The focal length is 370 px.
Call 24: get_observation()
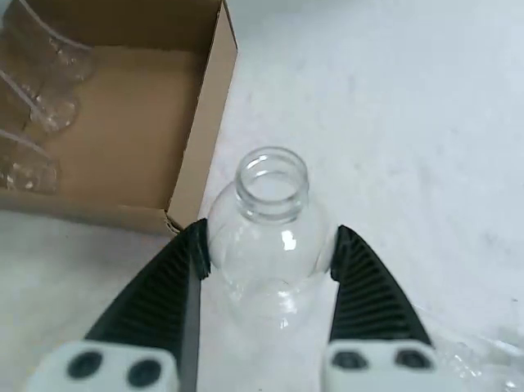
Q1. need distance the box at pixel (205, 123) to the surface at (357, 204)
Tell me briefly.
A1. 11.4 cm

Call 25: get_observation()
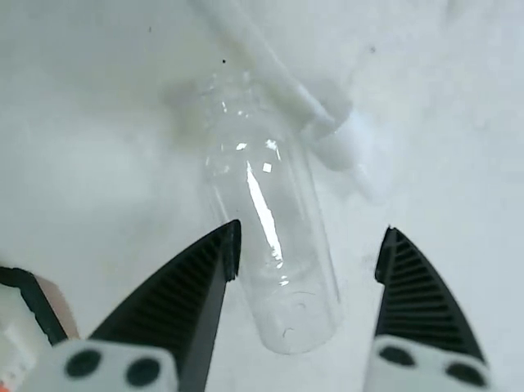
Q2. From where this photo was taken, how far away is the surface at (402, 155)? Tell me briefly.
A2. Its depth is about 15.7 cm.

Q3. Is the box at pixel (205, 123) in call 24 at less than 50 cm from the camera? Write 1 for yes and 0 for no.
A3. 1

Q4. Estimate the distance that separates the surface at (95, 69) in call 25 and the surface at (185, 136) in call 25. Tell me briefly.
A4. Roughly 4.0 cm.

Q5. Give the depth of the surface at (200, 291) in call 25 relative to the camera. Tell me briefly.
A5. The surface at (200, 291) in call 25 sits about 10.1 cm away.

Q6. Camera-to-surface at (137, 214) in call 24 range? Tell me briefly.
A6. About 19.9 cm from the camera.

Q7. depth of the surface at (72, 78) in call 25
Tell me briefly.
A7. Its depth is about 14.0 cm.

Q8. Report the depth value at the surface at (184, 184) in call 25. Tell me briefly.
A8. The surface at (184, 184) in call 25 sits about 15.9 cm away.

